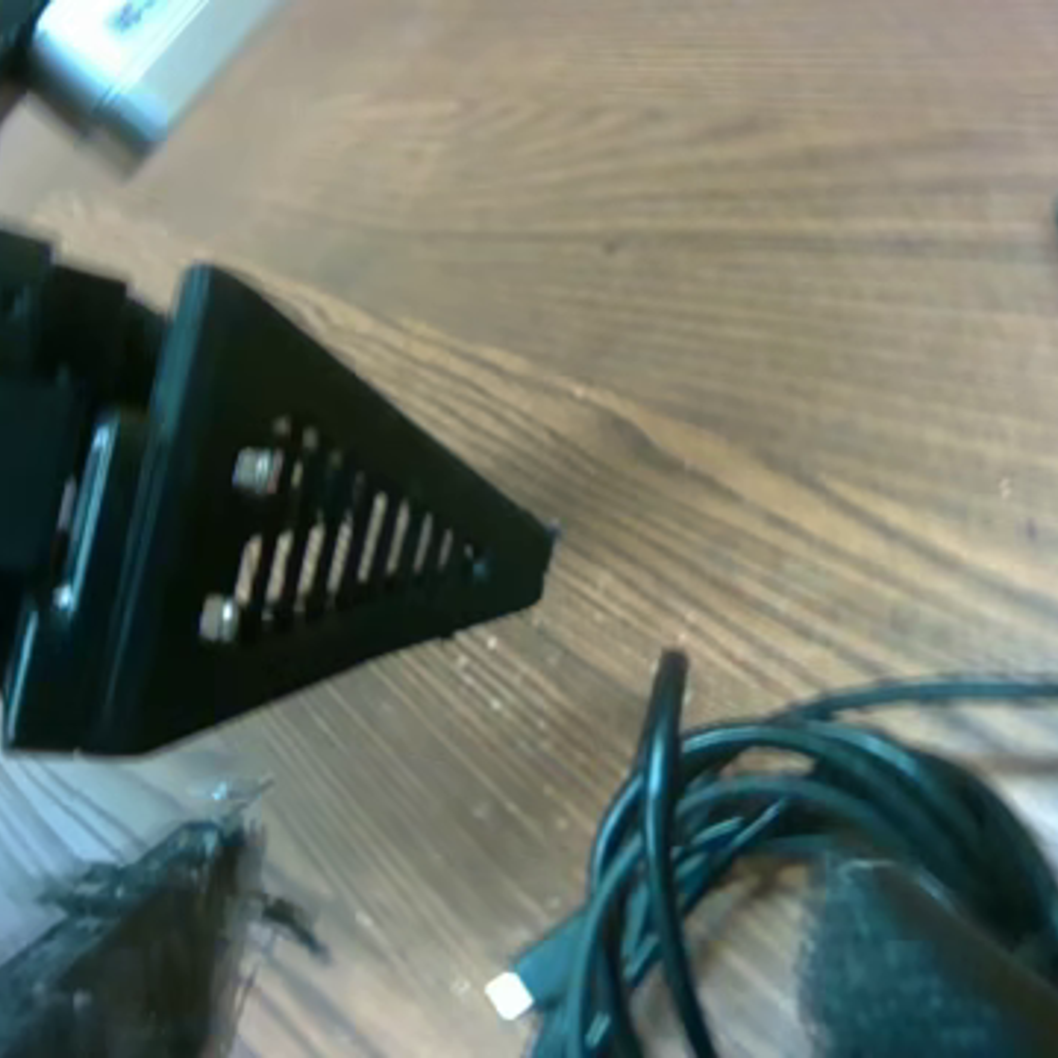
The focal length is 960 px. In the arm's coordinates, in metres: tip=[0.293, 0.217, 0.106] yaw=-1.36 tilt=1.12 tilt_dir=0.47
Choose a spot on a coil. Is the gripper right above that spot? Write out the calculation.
Coil: at (765, 809)
Where the gripper would land: (835, 1034)
Offset right in the image ≈ -0.002 m
Offset up in the image ≈ 0.036 m
Image right, in the arm's axes = (cos(yaw), sin(yaw)) = (cos(-1.36), sin(-1.36)) = (0.209, -0.978)
Image up, in the arm's axes = (-sin(yaw), cos(yaw)) = (0.978, 0.209)
Move = offset right · image right + offset up · image up = -0.002 · (0.209, -0.978) + 0.036 · (0.978, 0.209) = (0.035, 0.009) m
New position = tip + move = (0.293, 0.217) + (0.035, 0.009) = (0.328, 0.226) m
Length of the move = √(0.035² + 0.009²) = 0.036 m
Lined up (within 0.02 m)? 0.036 ≥ 0.02, so no
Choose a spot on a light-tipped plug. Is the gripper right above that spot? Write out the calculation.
Light-tipped plug: at (518, 994)
Where the gripper would land: (835, 1034)
Offset right in the image ≈ -0.070 m
Offset up in the image ≈ 0.012 m
Image right, in the arm's axes = (cos(yaw), sin(yaw)) = (cos(-1.36), sin(-1.36)) = (0.209, -0.978)
Image up, in the arm's axes = (-sin(yaw), cos(yaw)) = (0.978, 0.209)
Move = offset right · image right + offset up · image up = -0.070 · (0.209, -0.978) + 0.012 · (0.978, 0.209) = (-0.003, 0.071) m
New position = tip + move = (0.293, 0.217) + (-0.003, 0.071) = (0.290, 0.288) m
Length of the move = √((-0.003)² + 0.071²) = 0.071 m
Lined up (within 0.02 m)? 0.071 ≥ 0.02, so no
